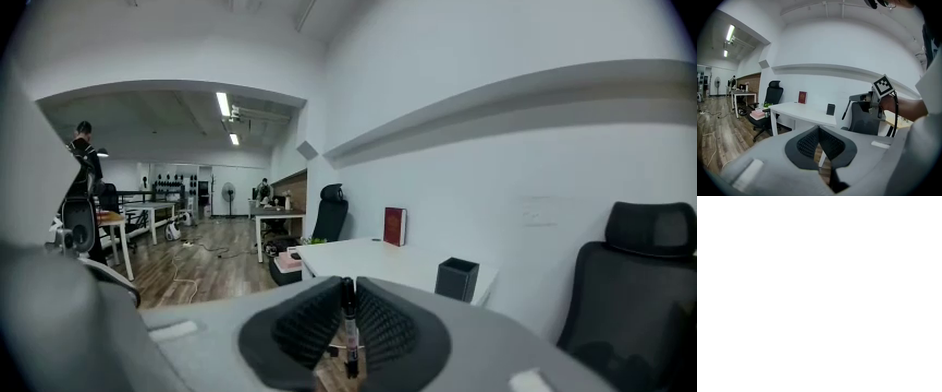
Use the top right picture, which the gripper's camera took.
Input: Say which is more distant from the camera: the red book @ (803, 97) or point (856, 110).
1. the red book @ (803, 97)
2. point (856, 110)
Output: 1.
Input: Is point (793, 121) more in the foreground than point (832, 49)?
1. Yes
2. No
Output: 2.
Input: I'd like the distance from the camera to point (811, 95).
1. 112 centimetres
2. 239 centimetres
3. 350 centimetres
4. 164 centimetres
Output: 1.
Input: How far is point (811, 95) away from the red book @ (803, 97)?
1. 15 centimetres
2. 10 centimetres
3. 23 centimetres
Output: 1.
